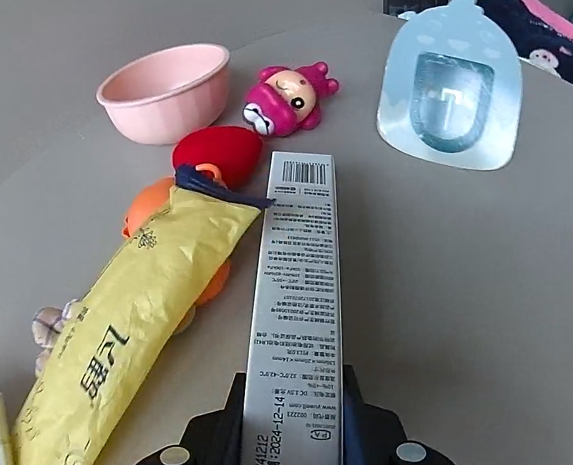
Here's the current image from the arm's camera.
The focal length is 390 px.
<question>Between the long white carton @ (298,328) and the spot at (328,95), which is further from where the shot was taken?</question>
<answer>spot at (328,95)</answer>
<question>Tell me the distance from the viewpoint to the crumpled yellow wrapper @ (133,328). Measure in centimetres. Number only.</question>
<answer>10.9</answer>
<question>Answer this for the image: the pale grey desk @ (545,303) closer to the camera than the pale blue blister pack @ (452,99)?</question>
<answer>yep</answer>
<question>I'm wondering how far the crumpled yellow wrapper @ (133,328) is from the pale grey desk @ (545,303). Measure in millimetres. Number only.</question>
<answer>162</answer>
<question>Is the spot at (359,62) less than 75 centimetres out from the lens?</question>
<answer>yep</answer>
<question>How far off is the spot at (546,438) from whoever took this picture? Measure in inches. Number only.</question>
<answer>4.0</answer>
